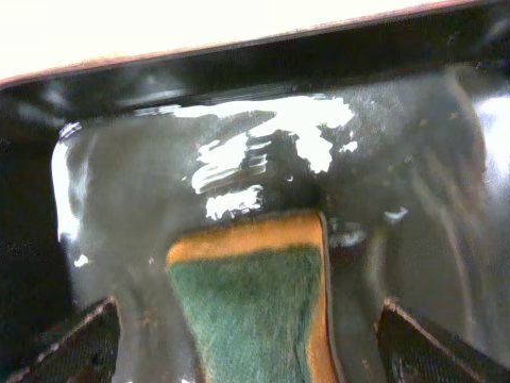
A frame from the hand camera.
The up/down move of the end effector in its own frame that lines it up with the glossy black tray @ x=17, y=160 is 1.2 inches up.
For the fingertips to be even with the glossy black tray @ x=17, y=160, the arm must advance 1.7 inches.
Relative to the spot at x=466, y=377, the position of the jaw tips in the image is higher.
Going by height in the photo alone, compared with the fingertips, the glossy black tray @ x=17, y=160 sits higher.
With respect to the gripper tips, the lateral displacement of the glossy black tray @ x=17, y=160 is 3.3 inches left.
